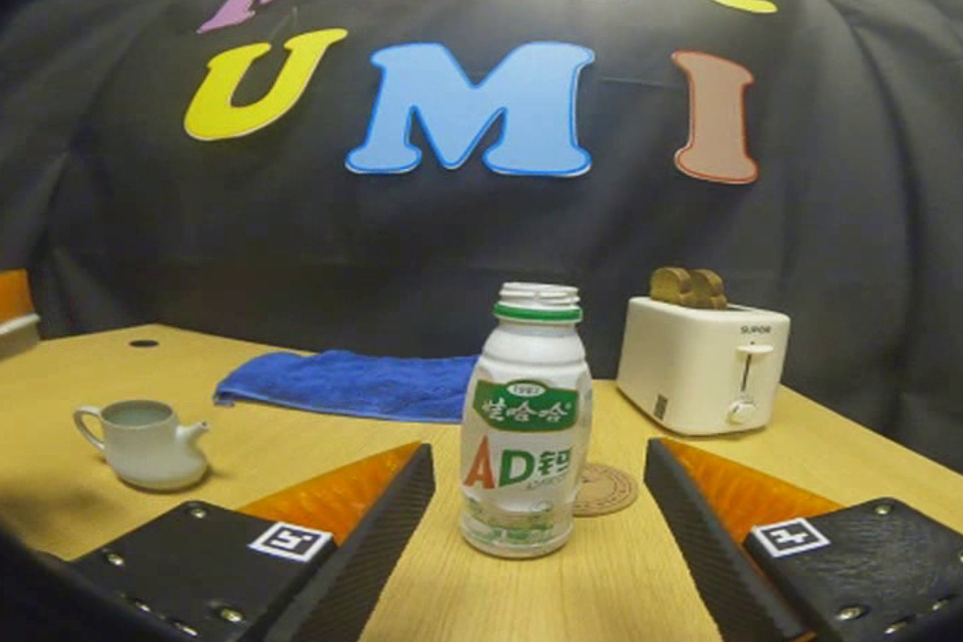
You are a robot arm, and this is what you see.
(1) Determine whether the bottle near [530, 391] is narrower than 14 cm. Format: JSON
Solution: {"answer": true}
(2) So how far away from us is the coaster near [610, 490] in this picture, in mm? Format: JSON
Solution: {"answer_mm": 280}
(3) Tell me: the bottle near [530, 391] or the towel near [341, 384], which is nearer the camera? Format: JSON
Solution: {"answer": "bottle"}
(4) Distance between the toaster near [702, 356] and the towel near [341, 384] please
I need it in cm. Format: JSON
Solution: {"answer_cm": 36.8}
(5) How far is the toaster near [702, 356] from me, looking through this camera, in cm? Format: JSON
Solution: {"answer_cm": 36.4}
